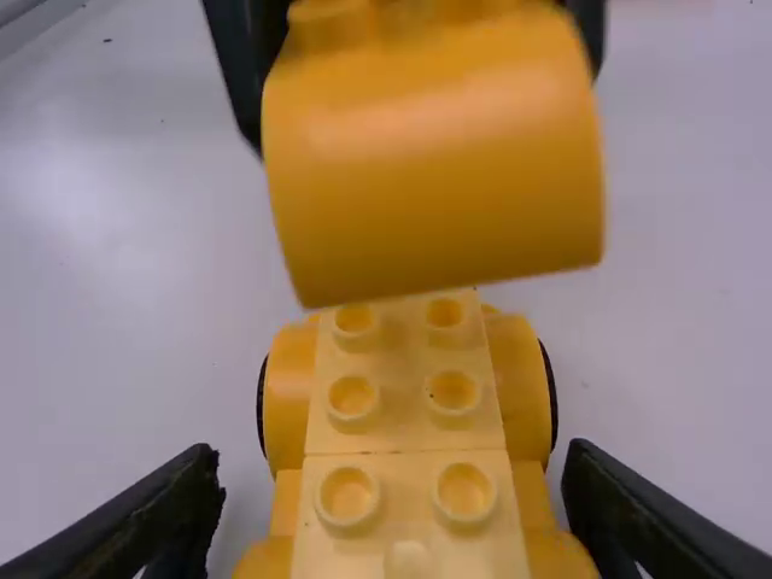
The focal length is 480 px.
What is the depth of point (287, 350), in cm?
9.6
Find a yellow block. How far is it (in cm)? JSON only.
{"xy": [432, 144], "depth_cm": 4.4}
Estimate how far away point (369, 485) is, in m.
0.07
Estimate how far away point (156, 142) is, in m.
0.24
